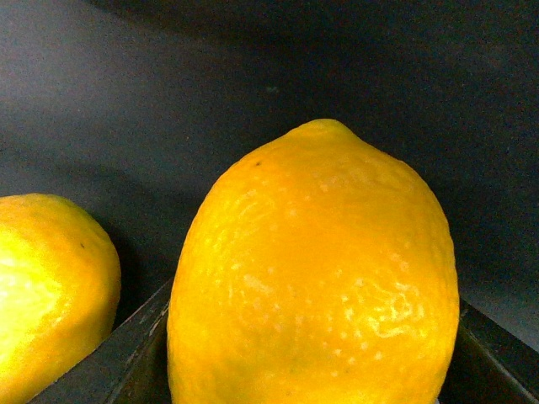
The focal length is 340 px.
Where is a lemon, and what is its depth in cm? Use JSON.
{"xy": [313, 252], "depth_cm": 6.0}
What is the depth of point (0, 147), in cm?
13.2
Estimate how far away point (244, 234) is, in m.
0.063
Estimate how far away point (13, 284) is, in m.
0.078
